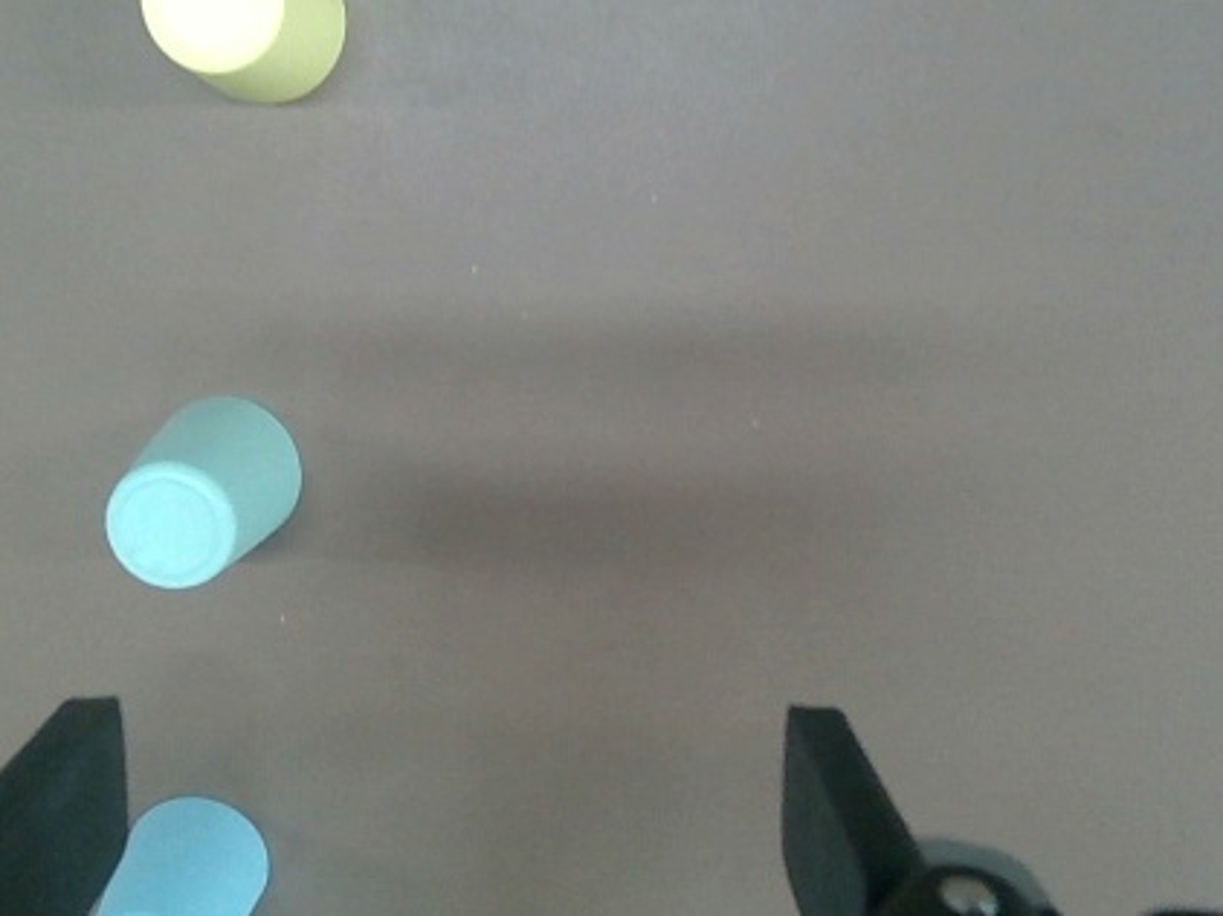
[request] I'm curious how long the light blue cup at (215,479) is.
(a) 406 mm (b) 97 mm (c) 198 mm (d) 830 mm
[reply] b
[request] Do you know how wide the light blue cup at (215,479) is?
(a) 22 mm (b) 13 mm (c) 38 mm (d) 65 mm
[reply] d
